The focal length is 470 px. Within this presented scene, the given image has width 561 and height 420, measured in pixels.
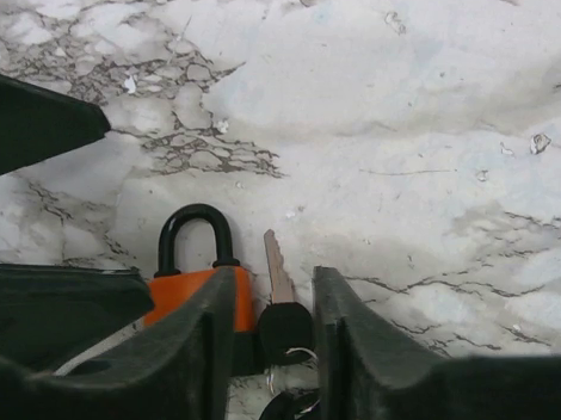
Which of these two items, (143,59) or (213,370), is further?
(143,59)

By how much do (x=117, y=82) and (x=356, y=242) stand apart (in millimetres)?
141

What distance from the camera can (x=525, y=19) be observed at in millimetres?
188

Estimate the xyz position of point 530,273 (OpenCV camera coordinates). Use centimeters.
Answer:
(9.2, 2.3, 16.8)

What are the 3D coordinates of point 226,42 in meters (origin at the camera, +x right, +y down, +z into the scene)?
(-0.025, -0.079, 0.222)

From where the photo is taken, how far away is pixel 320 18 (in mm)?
212

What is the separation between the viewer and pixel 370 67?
7.92 inches

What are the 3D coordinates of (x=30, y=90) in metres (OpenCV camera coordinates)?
(-0.093, -0.045, 0.178)

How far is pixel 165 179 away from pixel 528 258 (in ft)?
0.51

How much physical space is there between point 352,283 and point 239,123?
8.7 centimetres

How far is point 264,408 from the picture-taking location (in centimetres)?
18.2

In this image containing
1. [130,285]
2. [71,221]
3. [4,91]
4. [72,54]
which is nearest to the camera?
[130,285]

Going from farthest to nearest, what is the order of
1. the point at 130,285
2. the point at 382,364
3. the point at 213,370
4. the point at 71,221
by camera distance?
the point at 71,221 → the point at 130,285 → the point at 213,370 → the point at 382,364

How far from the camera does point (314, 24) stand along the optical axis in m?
0.21

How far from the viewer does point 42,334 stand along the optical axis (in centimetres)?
12.5

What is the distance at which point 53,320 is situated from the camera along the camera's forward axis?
124mm

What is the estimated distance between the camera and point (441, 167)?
18.4cm

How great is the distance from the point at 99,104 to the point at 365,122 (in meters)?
0.13

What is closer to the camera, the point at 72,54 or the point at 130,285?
the point at 130,285

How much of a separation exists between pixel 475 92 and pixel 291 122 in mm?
77

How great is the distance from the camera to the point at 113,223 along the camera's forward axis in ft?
0.71

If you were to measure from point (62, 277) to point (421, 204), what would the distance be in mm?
129
